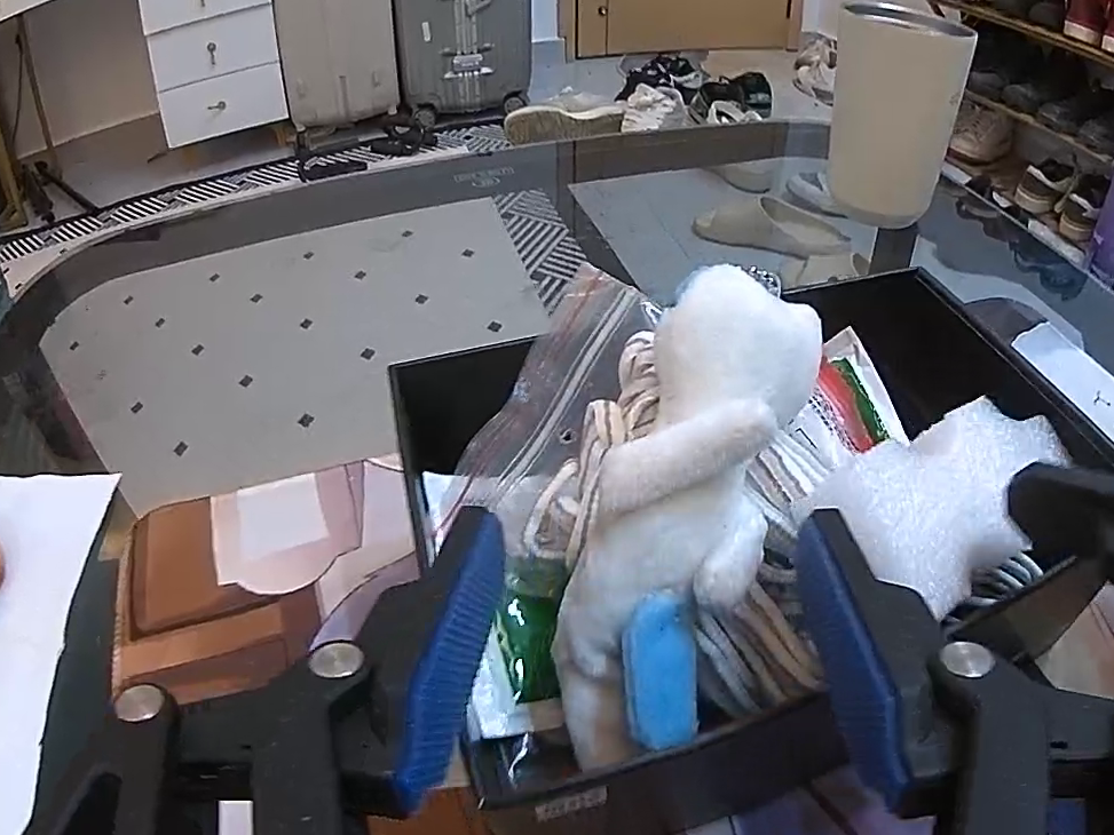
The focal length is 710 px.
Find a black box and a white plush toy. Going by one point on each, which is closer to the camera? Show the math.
Black box: at (550, 812), depth: about 10.2 cm
White plush toy: at (677, 523), depth: about 13.0 cm
Comparison: 10.2 < 13.0
Closer to the camera: black box
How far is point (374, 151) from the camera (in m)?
1.601
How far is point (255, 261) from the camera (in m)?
0.369
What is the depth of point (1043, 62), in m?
1.419
